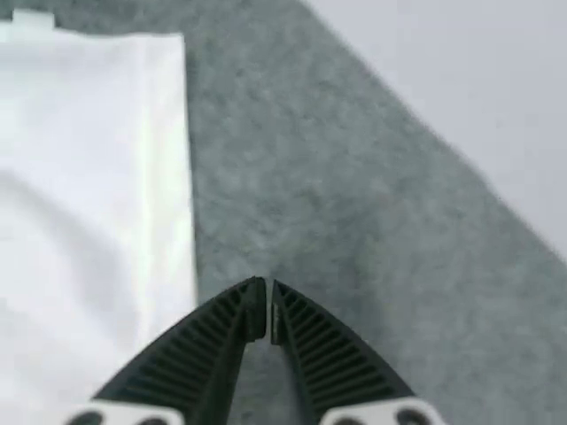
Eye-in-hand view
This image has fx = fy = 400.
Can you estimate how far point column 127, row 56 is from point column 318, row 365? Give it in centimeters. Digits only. 14.6
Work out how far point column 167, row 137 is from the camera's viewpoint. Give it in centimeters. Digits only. 16.7
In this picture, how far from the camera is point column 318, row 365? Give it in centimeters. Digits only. 9.0
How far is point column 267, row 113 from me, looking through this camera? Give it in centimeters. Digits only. 19.2
